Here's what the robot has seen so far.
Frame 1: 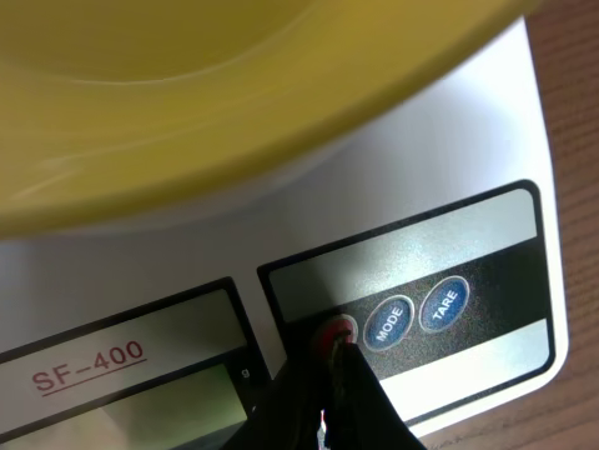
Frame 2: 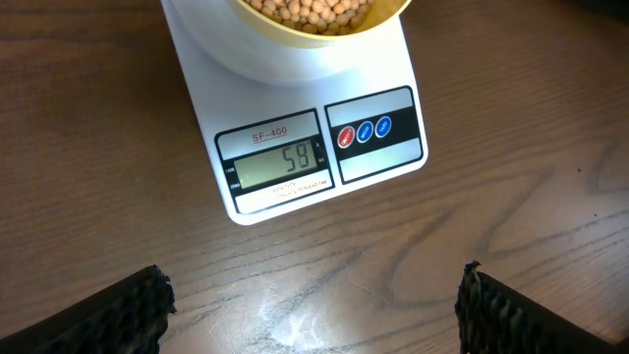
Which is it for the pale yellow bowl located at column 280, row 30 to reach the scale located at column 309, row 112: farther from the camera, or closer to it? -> Farther
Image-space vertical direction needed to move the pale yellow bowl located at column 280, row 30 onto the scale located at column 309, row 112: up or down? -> Down
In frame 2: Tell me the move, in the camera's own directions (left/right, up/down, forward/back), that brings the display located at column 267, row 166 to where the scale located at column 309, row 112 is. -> 0.027 metres to the right, 0.035 metres up, 0.003 metres forward
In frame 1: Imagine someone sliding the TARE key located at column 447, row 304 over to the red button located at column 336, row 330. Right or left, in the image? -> Left
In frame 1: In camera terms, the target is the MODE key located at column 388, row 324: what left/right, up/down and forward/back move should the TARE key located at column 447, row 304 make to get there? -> 0.015 metres to the left, 0.004 metres down, 0.002 metres back
